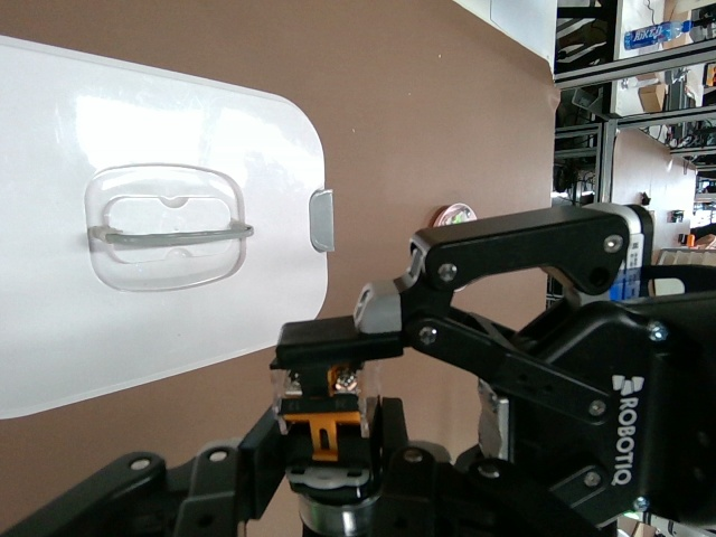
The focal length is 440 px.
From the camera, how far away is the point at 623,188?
180.4 centimetres

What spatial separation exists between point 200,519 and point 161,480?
27mm

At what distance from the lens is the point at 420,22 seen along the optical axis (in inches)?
30.29

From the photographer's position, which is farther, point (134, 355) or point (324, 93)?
point (324, 93)

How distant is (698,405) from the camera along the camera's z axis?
0.431 feet

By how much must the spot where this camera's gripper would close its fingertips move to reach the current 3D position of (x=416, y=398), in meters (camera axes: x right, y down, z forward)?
(0.118, 0.184, 0.686)

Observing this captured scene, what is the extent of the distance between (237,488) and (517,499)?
2.56 inches

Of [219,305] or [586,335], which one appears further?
[219,305]

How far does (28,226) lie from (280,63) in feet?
1.319

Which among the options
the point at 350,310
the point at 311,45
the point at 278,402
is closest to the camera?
the point at 278,402

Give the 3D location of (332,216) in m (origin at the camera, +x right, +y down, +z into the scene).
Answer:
(-0.030, -0.059, 0.455)

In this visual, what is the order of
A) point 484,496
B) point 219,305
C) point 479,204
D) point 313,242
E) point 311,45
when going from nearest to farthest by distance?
point 484,496, point 219,305, point 313,242, point 311,45, point 479,204

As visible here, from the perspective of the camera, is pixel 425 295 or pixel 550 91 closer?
pixel 425 295

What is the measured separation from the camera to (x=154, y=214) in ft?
1.062

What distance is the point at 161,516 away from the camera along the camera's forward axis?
0.104 meters

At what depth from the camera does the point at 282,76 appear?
1.877ft

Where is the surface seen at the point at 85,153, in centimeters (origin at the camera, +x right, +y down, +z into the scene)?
(-18.5, -8.0, 28.7)

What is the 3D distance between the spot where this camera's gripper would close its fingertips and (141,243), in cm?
23.1

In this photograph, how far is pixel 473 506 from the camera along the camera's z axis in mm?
105

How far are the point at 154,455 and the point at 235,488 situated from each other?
0.028 meters

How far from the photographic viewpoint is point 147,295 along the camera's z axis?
12.78 inches

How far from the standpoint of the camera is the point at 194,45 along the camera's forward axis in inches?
19.10

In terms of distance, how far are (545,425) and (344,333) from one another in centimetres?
6.9

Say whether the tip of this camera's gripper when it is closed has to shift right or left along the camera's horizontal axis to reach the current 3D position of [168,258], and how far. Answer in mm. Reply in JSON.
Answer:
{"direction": "left", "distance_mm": 139}

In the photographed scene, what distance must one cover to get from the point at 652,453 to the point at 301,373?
0.378ft

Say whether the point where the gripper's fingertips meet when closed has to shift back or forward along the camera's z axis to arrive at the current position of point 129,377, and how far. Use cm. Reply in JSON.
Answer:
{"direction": "forward", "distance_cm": 15.8}

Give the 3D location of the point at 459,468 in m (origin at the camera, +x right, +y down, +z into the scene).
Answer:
(0.034, 0.068, 0.151)
